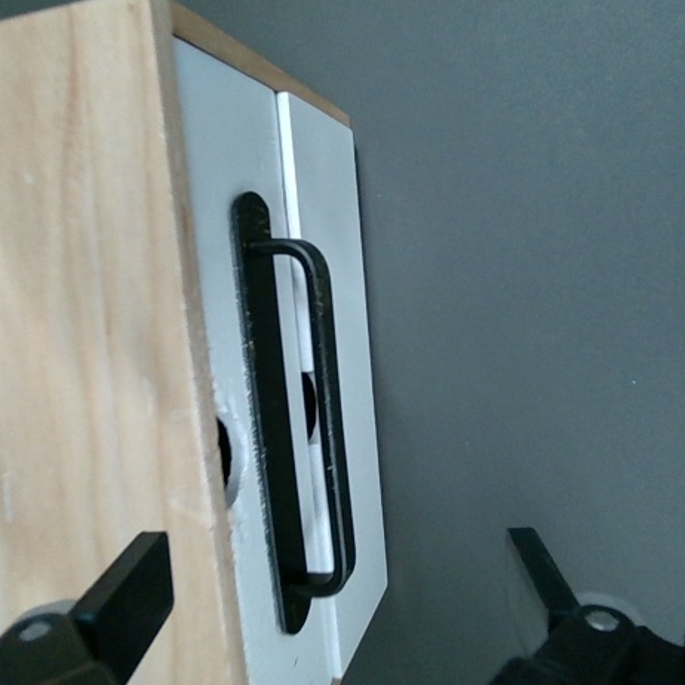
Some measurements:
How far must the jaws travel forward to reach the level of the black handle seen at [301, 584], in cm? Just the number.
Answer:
10.3
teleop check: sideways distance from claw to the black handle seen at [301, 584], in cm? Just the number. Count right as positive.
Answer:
-2.5
